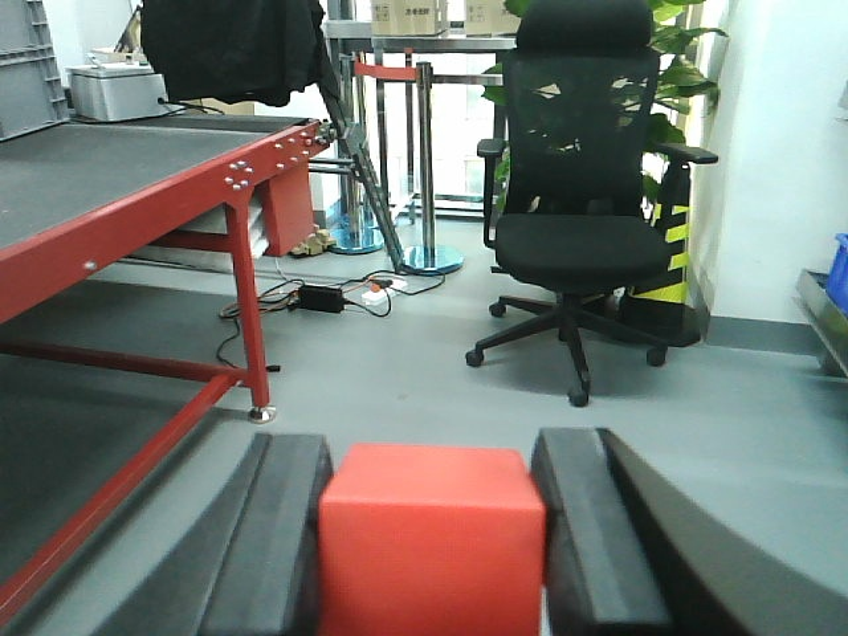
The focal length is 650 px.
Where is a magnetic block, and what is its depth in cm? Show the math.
Pixel: (431, 530)
Endpoints: (319, 539), (543, 539)
Span in pixels = 543 - 319 = 224 px
Physical span: about 3.0 cm
Distance = focal length * physical span / span in pixels = 650 * 3.0 / 224 = 8.7 cm
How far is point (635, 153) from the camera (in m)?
2.109
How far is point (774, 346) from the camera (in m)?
2.159
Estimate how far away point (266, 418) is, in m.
1.870
